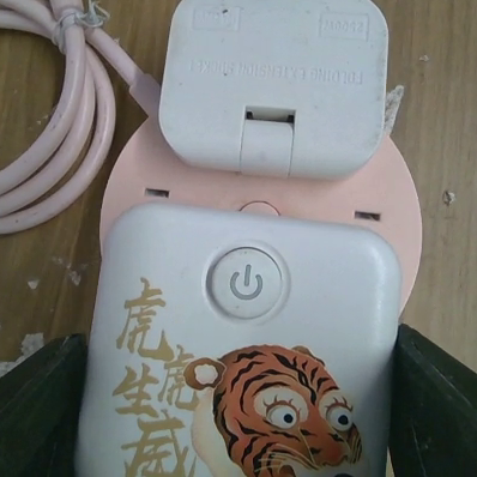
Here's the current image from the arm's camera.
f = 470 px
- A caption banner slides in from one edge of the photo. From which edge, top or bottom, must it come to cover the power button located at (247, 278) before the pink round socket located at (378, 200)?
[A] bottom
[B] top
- A
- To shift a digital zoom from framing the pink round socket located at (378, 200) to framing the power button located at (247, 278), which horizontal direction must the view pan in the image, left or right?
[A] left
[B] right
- A
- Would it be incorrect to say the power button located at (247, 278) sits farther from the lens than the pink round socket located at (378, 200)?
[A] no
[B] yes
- B
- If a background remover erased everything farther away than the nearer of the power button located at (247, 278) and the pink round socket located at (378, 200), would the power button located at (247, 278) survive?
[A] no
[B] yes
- B
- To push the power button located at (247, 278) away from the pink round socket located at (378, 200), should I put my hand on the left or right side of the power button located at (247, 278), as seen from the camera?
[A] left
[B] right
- B
